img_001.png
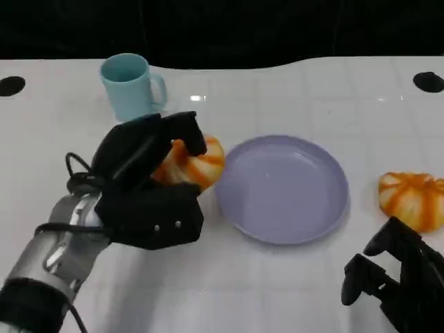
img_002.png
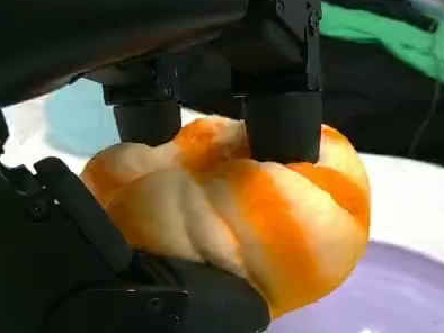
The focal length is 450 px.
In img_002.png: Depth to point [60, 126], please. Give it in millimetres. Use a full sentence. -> Along the camera's viewing axis, point [60, 126] is 352 mm out.
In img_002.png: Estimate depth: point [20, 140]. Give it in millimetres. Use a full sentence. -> The camera depth at point [20, 140] is 363 mm.
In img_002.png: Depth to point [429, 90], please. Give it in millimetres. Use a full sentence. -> The range from the camera to point [429, 90] is 665 mm.
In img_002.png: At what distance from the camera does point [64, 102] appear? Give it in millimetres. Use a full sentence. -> The camera depth at point [64, 102] is 339 mm.
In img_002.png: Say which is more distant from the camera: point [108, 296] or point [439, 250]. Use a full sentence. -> Between point [108, 296] and point [439, 250], the one lying at greater depth is point [439, 250].
